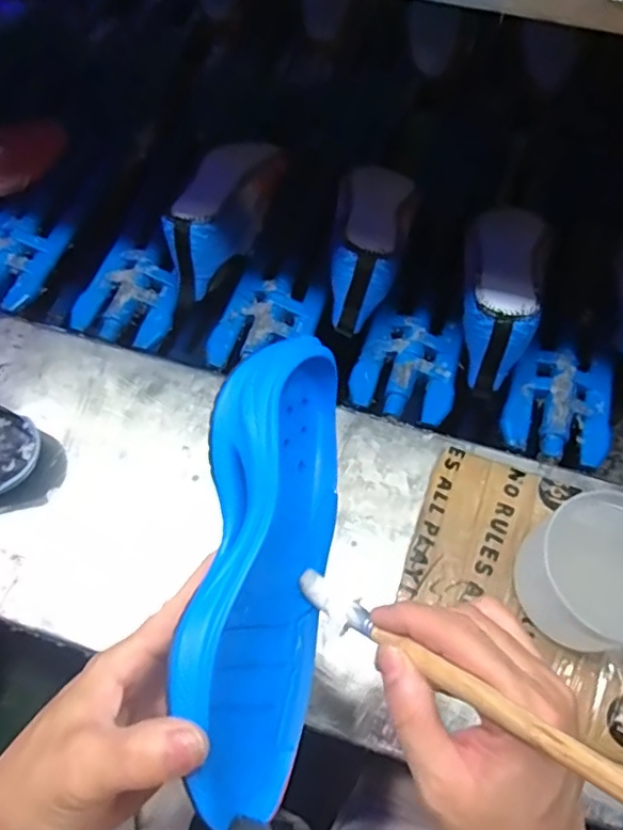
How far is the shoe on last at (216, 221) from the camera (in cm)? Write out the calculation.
Edges: (273, 145), (181, 280)
True span ≈ 16.3 cm
Apparent span = √((273 − 181)² + (280 − 145)²) = 163 px
Focal length ≈ 620 px
Depth = focal length × true span / apparent span = 620 × 16.3 / 163 = 62.0 cm
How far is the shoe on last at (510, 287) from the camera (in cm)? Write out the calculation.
Edges: (509, 206), (493, 390)
True span ≈ 17.0 cm
Apparent span = √((509 − 493)² + (390 − 206)²) = 185 px
Depth = focal length × true span / apparent span = 620 × 17.0 / 185 = 57.0 cm
